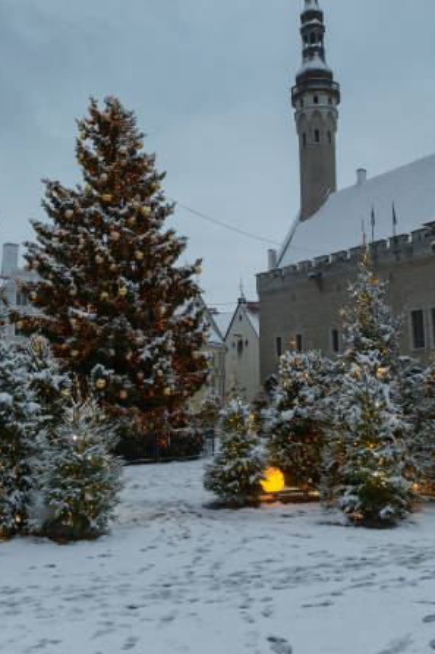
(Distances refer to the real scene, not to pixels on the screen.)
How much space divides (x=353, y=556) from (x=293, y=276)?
33.1 m

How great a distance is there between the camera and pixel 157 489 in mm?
13227

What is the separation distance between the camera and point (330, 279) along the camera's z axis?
36890mm

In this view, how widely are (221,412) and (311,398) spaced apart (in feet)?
5.78

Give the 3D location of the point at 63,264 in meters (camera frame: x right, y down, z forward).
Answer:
(-4.55, -1.86, 17.99)

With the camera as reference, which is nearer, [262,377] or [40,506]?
[40,506]

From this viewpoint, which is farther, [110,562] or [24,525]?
[24,525]

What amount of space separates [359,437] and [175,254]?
10936 millimetres

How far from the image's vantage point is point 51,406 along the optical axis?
1067 centimetres

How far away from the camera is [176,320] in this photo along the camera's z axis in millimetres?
18633

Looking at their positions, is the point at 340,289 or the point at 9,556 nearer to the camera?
the point at 9,556

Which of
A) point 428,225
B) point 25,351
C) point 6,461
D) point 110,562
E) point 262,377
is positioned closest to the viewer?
point 110,562

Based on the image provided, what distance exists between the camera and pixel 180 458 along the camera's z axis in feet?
62.3

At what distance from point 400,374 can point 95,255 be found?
9.21m

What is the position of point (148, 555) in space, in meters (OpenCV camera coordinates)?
(-0.82, 2.73, 7.55)

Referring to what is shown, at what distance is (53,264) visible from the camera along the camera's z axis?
17715 mm

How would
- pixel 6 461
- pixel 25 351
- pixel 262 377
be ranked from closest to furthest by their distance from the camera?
1. pixel 6 461
2. pixel 25 351
3. pixel 262 377

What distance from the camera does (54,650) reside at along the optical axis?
466 cm

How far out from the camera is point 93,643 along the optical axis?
4.79 metres

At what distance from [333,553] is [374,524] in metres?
1.86

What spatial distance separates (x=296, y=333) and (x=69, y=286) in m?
24.3

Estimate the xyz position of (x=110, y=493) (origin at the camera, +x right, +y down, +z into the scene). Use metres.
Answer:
(-1.48, 2.29, 8.64)

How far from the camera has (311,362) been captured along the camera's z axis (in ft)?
40.2
